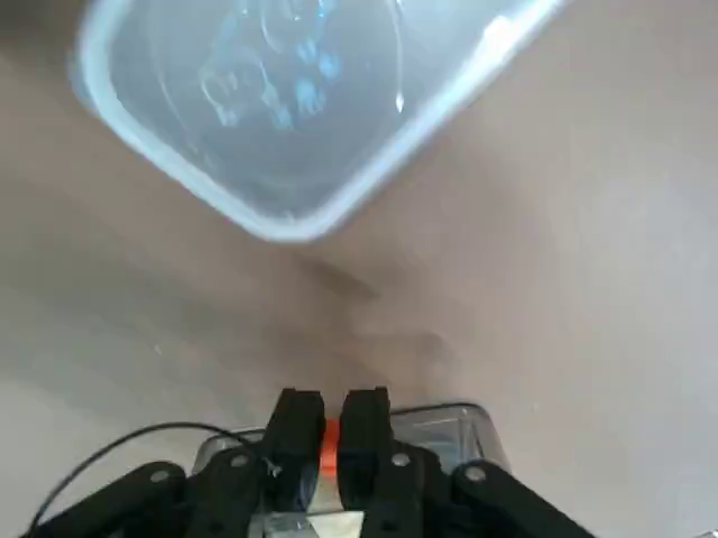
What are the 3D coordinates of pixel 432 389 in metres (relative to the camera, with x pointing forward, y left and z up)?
(0.259, -0.042, -0.069)

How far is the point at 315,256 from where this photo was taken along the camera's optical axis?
0.205 m

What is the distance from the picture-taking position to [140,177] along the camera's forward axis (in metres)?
0.180

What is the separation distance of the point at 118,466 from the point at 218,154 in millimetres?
235

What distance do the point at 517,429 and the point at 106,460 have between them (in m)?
0.272

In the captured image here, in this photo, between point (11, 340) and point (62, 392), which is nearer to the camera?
point (11, 340)

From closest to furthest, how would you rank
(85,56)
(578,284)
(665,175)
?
1. (85,56)
2. (665,175)
3. (578,284)

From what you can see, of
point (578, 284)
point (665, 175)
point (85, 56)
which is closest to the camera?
point (85, 56)

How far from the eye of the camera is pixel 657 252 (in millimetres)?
212

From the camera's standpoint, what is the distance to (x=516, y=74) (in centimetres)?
16.5

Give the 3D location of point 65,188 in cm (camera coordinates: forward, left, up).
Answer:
(18.1, 12.5, 3.6)

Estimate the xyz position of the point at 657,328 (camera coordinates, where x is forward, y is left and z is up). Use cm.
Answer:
(24.1, -16.5, -3.1)

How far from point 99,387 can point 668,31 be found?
31.7 centimetres

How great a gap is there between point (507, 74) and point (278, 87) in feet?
0.286

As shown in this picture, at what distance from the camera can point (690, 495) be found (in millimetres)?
341

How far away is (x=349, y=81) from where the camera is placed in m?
0.163

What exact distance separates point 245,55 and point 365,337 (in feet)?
0.476

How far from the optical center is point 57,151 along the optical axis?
173 millimetres

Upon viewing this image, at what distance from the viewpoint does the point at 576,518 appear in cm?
35.4

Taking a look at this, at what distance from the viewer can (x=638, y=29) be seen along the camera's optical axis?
15.8 cm

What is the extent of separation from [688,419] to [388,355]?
0.215 metres

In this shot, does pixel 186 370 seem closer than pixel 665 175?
No

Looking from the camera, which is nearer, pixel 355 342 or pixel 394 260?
pixel 394 260
